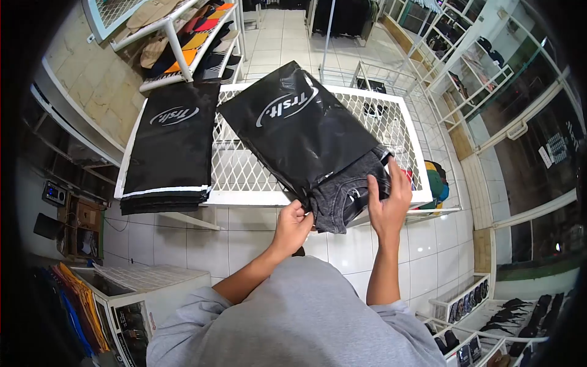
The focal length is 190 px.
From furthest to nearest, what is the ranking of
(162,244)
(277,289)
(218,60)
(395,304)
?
1. (162,244)
2. (218,60)
3. (395,304)
4. (277,289)

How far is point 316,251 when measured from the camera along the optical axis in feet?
4.726

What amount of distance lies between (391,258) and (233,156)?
0.442 meters

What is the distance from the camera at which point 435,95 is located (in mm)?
1964

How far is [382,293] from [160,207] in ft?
1.816

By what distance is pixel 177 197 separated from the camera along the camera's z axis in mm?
364

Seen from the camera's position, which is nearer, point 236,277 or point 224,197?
point 236,277

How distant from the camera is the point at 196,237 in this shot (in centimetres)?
134.0

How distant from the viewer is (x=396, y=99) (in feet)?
1.947

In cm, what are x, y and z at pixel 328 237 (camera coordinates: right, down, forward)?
(19.2, 44.4, 147.2)

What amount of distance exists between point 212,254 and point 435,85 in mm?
3341

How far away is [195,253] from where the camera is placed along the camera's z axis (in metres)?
1.287

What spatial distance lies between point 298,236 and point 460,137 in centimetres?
262.3

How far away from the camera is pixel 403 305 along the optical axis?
0.325 meters

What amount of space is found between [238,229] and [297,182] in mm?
1184

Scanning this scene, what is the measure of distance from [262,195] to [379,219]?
0.851ft

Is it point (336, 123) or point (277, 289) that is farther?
point (336, 123)

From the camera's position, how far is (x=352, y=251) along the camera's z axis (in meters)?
1.521

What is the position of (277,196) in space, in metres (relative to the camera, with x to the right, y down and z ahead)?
(-0.061, 0.032, 0.427)

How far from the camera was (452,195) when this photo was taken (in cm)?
177.7

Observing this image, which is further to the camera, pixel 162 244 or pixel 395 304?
pixel 162 244

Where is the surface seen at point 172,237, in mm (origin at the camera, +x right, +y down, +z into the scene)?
(-1146, 479, 1287)

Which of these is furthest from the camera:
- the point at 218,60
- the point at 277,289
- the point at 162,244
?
the point at 162,244
